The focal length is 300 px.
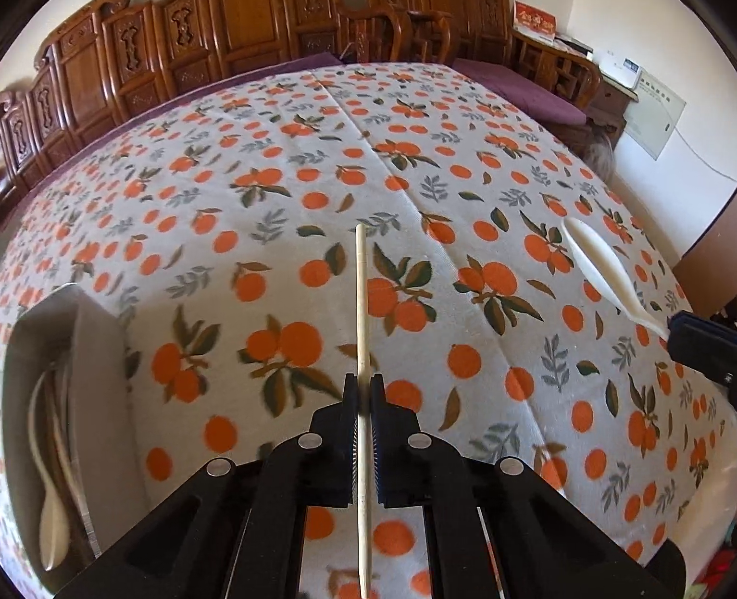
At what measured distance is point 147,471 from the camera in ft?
0.38

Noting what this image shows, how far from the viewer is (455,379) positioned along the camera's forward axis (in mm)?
154

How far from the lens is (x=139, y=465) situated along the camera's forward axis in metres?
0.12

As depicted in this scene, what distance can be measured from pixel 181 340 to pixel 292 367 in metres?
0.08

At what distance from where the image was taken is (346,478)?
6.9 centimetres

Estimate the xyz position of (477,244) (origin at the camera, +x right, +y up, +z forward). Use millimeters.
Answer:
(79, 40, 204)

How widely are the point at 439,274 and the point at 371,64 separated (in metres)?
0.52

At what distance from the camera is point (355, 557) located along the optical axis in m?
0.10

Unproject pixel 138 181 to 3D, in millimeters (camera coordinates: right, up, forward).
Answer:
(-274, 145, 254)

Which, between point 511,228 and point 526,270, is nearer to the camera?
point 526,270

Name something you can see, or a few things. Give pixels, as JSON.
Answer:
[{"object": "thin wooden chopstick", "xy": [360, 291]}, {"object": "grey utensil box", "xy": [101, 368]}, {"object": "white spoon", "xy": [53, 512]}]

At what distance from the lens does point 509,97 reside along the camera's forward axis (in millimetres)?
632

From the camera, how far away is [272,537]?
0.143ft

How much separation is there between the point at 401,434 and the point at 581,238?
12.4 centimetres

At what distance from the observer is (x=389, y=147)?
0.27m

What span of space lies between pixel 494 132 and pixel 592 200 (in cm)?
14.5

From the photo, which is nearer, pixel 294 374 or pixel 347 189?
pixel 294 374

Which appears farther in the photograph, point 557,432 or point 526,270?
point 526,270
